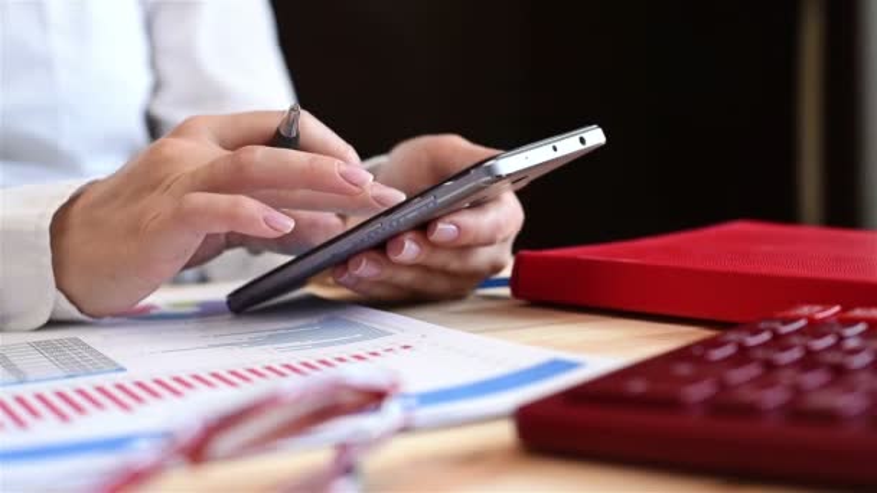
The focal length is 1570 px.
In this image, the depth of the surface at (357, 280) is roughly six hundred sixteen millimetres.
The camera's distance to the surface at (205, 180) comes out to five hundred fifty-nine millimetres.
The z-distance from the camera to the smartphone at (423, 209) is five hundred fifty-five millimetres.
